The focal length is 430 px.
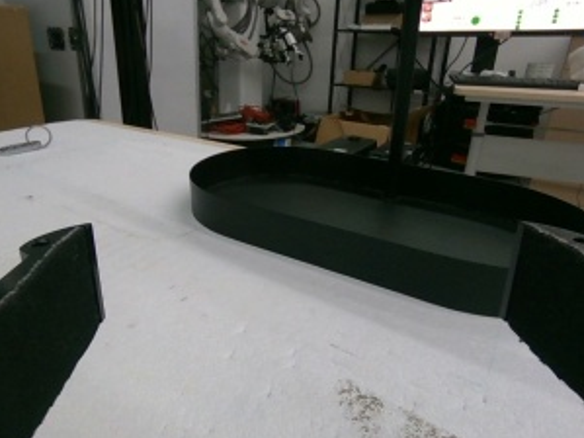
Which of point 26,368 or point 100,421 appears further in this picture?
point 100,421

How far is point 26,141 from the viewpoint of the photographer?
54.5 cm

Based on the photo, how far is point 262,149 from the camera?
0.415 metres

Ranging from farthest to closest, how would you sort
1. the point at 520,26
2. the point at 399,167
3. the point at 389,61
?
the point at 389,61
the point at 520,26
the point at 399,167

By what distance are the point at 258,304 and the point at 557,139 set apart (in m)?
1.900

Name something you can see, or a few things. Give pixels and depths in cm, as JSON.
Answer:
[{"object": "tray", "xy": [350, 247], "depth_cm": 25.3}]

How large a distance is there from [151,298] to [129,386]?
2.52 inches

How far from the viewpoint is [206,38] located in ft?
9.094

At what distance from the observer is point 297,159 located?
0.418m

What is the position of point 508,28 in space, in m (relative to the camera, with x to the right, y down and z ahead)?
(0.733, -0.648, 1.507)

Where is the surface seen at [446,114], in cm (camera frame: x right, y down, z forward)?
(92.4, -63.1, 265.1)

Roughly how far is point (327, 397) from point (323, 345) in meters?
0.032

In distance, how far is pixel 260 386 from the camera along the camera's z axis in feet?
0.579

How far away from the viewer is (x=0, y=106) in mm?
1720

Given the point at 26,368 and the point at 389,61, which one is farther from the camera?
the point at 389,61

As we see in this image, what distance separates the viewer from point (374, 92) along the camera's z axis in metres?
3.287

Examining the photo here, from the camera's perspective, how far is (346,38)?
3.263m

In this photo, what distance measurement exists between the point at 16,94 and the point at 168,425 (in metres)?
2.070
